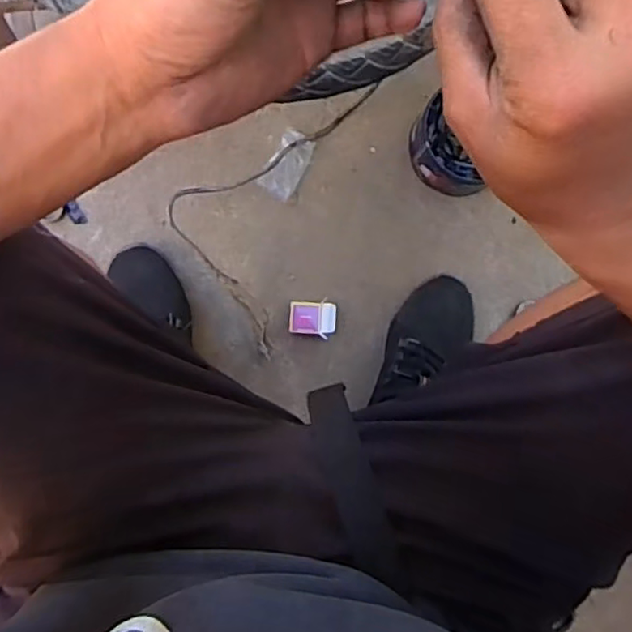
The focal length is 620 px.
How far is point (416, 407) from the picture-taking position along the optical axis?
0.458m

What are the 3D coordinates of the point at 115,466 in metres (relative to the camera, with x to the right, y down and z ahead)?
(-0.131, 0.098, 0.403)

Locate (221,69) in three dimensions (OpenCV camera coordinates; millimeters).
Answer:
(-37, -97, 242)

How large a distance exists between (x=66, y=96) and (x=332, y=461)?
30.3 centimetres

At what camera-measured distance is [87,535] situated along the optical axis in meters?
0.407

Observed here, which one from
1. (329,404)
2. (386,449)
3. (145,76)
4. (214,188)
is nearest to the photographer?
(145,76)

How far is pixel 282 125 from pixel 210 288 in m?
0.223

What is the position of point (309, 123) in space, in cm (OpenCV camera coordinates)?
(-0.8, -24.0, 76.9)

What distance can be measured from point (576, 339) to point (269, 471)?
0.766 ft

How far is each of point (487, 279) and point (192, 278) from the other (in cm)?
37.7

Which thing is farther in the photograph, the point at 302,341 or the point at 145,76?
the point at 302,341

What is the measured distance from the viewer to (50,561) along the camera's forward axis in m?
0.402

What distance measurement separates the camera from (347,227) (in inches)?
30.78

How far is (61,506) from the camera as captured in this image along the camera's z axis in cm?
38.9

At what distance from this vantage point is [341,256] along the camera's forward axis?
2.571 feet

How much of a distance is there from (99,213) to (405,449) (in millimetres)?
503

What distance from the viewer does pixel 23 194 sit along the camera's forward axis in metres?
0.248

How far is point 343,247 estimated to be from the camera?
0.783 m

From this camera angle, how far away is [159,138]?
25.6 centimetres

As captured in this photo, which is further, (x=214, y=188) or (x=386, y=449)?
(x=214, y=188)

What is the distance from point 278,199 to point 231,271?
4.18 inches

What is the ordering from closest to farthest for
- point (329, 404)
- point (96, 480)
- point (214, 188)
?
1. point (96, 480)
2. point (329, 404)
3. point (214, 188)
